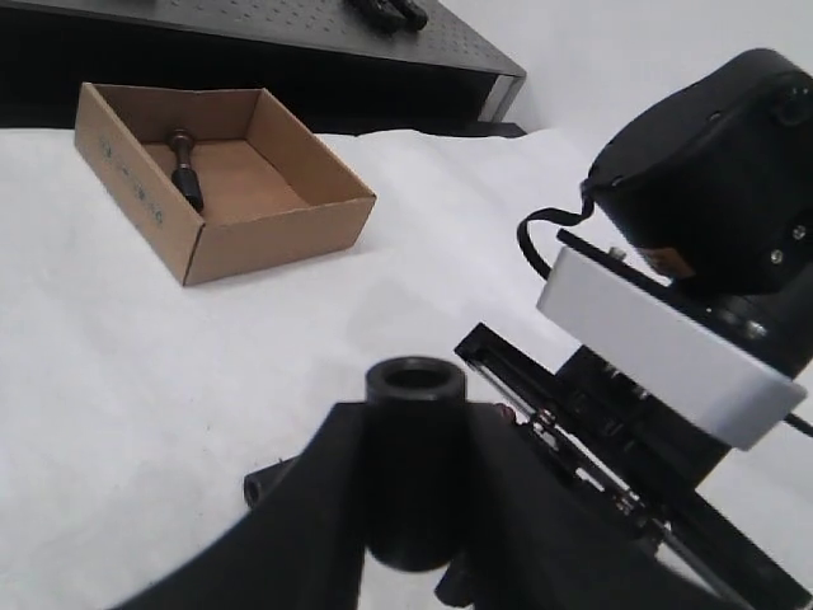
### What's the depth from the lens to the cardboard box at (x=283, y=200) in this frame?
~49.8 cm

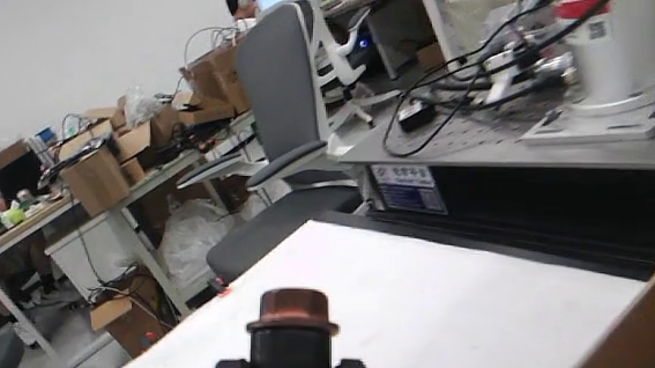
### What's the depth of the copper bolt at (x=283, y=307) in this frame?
~11.3 cm

